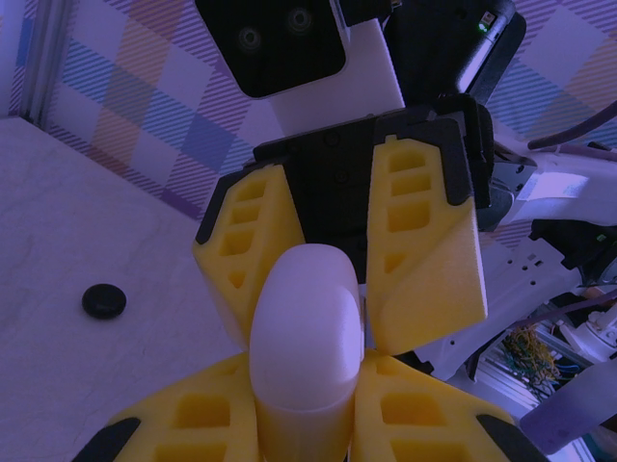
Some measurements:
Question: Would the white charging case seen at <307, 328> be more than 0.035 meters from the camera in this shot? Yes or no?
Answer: Yes.

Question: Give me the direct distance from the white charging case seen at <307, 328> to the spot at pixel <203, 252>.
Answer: About 0.054 meters.

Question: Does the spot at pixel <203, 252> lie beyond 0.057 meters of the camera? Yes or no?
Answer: Yes.

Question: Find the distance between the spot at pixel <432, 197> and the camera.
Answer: About 0.093 meters.

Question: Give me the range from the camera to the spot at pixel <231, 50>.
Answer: About 0.130 meters.

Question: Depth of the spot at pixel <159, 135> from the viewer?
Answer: About 0.751 meters.

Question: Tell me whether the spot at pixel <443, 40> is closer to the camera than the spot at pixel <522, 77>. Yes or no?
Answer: Yes.

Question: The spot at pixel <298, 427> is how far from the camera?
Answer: About 0.064 meters.

